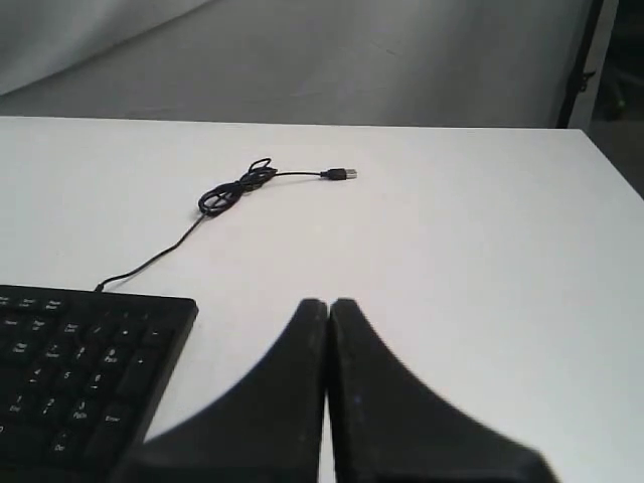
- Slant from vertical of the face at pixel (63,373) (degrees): 85
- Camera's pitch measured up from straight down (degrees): 53
